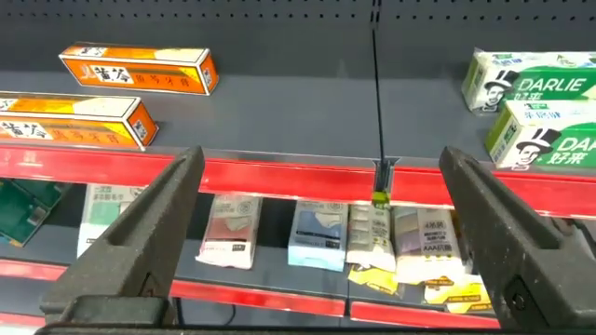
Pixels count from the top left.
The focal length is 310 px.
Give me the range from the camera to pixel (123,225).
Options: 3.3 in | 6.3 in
3.3 in
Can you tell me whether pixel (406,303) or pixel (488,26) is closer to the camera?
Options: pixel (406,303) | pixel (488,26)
pixel (488,26)
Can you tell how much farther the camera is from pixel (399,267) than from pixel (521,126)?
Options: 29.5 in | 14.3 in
14.3 in
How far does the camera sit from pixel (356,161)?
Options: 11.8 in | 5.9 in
11.8 in
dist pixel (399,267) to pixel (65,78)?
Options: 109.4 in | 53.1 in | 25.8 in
25.8 in
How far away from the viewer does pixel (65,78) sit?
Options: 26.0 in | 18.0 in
18.0 in
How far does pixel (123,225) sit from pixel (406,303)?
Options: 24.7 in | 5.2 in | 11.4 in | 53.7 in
24.7 in
